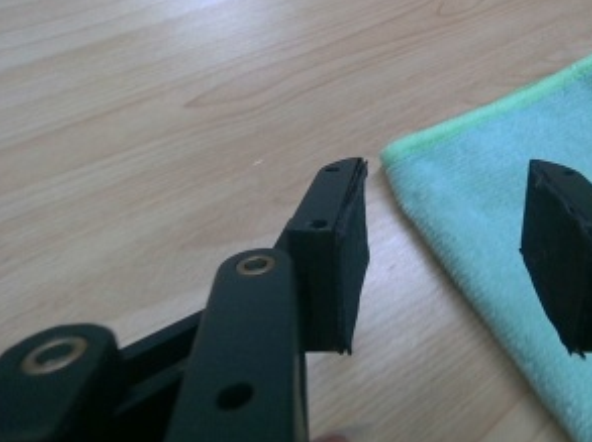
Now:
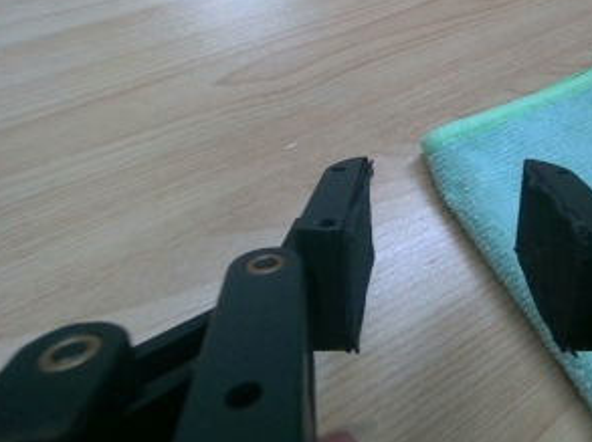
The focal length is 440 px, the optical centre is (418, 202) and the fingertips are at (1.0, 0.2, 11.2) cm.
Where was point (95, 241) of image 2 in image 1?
[70, 260]
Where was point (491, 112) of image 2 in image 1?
[447, 123]
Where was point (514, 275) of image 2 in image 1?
[465, 277]
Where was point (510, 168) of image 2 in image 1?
[463, 177]
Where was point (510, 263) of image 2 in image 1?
[462, 266]
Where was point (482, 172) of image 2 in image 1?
[436, 181]
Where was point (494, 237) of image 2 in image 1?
[447, 242]
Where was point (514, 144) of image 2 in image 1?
[467, 154]
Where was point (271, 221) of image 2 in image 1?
[239, 234]
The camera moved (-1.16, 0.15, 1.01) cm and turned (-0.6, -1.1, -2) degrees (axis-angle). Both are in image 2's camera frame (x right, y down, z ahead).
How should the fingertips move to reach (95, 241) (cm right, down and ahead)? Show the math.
Same point in image 1: (70, 260)
Lens distortion: small
Corrected for the turn = (70, 260) rotated by (0.6, 1.1, 2) degrees = (82, 243)
Shift in x = 82 - 95 = -13 px
Pixels from centre = 82 - 418 = -336 px
Depth = (focal length * move right - pixels from centre * move ahead) / shift = (440 * (-1.16) - (-336) * 1.01) / (-13) = (-510.4 - (-339.36)) / (-13) = -171.04 / (-13) = 13.2 cm
Right of the camera = (x - centre x) * depth / focal length = (95 - 418) * 13.2 / 440 = -9.7 cm
Down from the camera = (y - centre y) * depth / focal length = (241 - 202) * 13.2 / 440 = 1.2 cm
Offset = (right, down, depth) - fingertips = (-9.7, 1.2, 13.2) - (1.0, 0.2, 11.2) = (-10.7, 1.0, 2.0) cm
Between the fingers? no
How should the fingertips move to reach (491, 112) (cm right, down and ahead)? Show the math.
Same point in image 1: (447, 123)
Lens distortion: small
Corrected for the turn = (447, 123) rotated by (0.6, 1.1, 2) degrees = (458, 119)
Shift in x = 458 - 491 = -33 px
Pixels from centre = 458 - 418 = 40 px
Depth = (focal length * move right - pixels from centre * move ahead) / shift = (440 * (-1.16) - 40 * 1.01) / (-33) = (-510.4 - 40.4) / (-33) = -550.8 / (-33) = 16.7 cm
Right of the camera = (x - centre x) * depth / focal length = (491 - 418) * 16.7 / 440 = 2.8 cm
Down from the camera = (y - centre y) * depth / focal length = (112 - 202) * 16.7 / 440 = -3.4 cm
Offset = (right, down, depth) - fingertips = (2.8, -3.4, 16.7) - (1.0, 0.2, 11.2) = (1.8, -3.6, 5.5) cm
Between the fingers? no
